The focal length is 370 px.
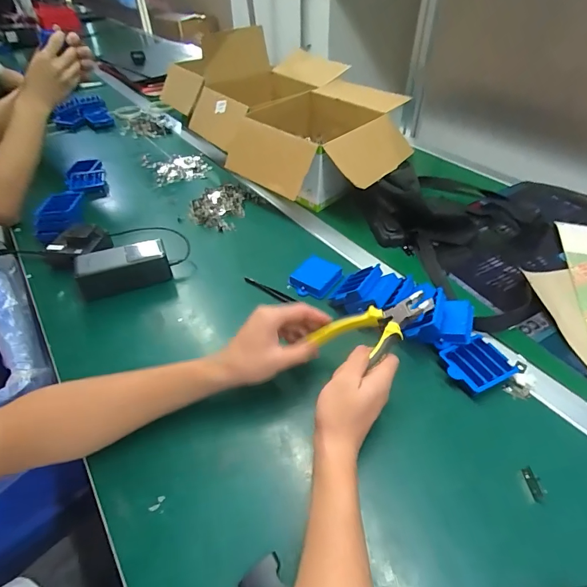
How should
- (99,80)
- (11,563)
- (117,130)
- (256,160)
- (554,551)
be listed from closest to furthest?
(554,551), (11,563), (256,160), (117,130), (99,80)

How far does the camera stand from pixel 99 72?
1.264 m

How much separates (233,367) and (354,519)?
0.591 feet

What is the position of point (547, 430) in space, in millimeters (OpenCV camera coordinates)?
(279, 150, 411)

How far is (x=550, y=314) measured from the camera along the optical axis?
0.519 metres

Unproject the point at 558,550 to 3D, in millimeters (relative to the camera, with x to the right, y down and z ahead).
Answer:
(239, 231, 338)

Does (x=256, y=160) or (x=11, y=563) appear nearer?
(x=11, y=563)

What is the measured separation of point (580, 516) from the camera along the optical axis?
0.353 meters

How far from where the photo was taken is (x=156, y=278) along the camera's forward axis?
0.566 metres

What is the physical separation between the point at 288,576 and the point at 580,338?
0.459 m

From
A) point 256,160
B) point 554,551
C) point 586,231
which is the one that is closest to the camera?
point 554,551

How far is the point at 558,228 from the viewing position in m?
0.664

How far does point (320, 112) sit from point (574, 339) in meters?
0.644

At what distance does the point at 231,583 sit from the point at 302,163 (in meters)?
0.676

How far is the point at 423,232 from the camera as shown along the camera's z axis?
64.3cm

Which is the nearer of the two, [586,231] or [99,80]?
[586,231]

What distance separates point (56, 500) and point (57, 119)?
35.40 inches

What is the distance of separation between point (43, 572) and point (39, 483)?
0.162 metres

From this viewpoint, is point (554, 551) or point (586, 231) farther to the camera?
point (586, 231)

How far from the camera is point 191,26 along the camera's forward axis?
2.340 metres

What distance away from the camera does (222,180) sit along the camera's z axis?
80.6 centimetres

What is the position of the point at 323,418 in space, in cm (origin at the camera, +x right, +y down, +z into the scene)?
(2.8, 11.9, 35.7)

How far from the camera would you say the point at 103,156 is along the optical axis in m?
0.928
